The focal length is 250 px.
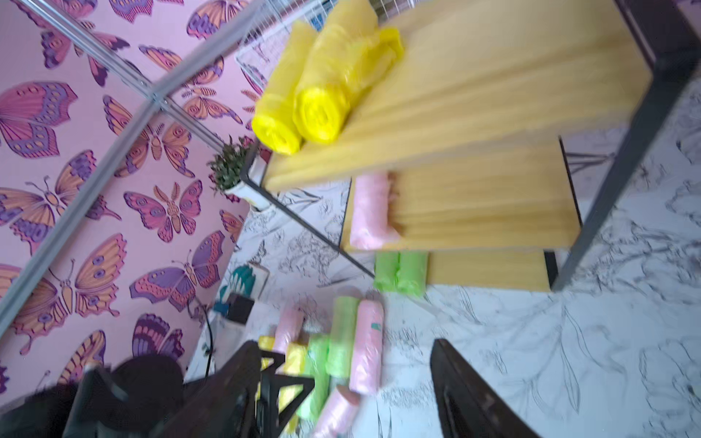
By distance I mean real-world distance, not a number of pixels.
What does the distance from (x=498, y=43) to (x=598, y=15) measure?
52mm

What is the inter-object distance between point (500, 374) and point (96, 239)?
0.908 metres

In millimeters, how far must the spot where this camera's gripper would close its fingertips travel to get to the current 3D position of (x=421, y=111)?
170

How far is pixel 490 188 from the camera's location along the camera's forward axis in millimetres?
309

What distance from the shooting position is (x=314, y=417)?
0.438m

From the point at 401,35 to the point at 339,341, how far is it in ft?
1.494

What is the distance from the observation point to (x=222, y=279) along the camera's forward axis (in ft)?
2.907

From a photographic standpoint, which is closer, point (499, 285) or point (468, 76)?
point (468, 76)

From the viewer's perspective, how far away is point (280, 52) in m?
0.554

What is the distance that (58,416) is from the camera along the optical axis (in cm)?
21.5

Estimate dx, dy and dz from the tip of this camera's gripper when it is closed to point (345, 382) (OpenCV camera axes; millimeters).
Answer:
(2, 249, 375)

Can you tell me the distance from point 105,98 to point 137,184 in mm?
219

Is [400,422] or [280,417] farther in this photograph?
[400,422]

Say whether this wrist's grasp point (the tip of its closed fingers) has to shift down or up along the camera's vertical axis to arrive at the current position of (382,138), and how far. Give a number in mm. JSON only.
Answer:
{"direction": "up", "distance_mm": 109}

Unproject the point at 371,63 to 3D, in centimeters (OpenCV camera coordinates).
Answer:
(2.4, -12.5, 21.9)

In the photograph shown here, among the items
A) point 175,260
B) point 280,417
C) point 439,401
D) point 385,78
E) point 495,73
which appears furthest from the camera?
point 175,260

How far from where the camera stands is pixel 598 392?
30.9 centimetres

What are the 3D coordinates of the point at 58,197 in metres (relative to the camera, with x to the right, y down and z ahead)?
(-0.665, -0.037, 0.572)

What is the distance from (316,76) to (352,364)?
431 mm

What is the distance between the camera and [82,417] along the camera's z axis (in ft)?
0.570

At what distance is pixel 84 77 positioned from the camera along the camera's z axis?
0.619 meters

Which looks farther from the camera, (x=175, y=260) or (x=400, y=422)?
(x=175, y=260)

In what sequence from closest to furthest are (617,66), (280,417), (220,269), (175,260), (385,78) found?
1. (617,66)
2. (385,78)
3. (280,417)
4. (175,260)
5. (220,269)

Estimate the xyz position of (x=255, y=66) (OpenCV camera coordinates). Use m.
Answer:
(-0.213, -0.334, 0.595)

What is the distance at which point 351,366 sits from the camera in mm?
444

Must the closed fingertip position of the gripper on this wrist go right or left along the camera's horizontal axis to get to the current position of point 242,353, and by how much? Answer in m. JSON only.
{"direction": "left", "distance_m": 0.036}
